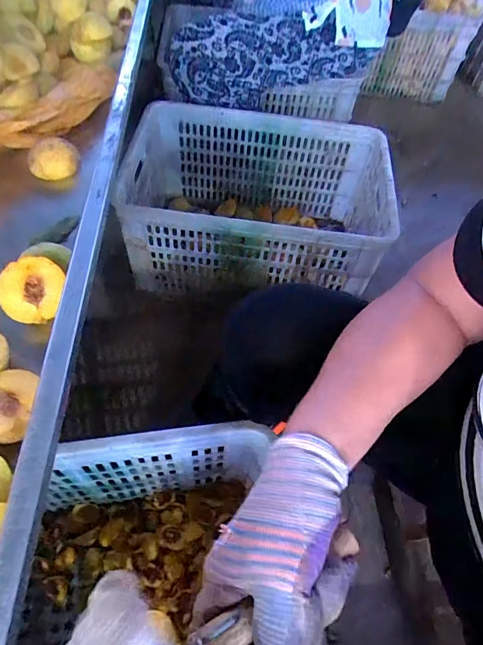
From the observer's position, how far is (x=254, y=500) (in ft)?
0.840

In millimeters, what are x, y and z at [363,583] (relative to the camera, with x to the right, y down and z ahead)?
(200, 427, 677)

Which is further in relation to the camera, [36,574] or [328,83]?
[328,83]

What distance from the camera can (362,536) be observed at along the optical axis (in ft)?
2.289

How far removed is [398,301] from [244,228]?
463 mm

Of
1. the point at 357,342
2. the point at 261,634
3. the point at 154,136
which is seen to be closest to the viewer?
the point at 261,634

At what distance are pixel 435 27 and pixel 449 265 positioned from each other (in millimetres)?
1532

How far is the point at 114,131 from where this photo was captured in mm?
543

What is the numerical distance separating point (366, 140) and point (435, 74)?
923 mm

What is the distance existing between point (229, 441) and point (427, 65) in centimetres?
164.0

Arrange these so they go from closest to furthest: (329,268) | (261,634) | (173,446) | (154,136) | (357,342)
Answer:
(261,634) → (357,342) → (173,446) → (329,268) → (154,136)

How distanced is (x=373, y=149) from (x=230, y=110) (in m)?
0.336

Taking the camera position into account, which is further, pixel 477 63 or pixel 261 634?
pixel 477 63

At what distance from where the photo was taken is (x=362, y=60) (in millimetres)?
1057

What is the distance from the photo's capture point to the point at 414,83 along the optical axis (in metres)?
1.579

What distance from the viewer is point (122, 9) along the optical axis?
0.778m

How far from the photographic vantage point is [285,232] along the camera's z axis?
74.5 centimetres

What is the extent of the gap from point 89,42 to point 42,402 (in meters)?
0.660

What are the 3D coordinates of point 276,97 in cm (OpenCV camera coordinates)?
(9.1, -58.4, 107.5)

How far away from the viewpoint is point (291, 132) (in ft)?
3.148

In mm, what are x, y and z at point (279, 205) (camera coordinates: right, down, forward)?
(109, -333, 1176)

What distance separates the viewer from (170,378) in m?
0.863

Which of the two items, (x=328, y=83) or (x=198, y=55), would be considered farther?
(x=328, y=83)
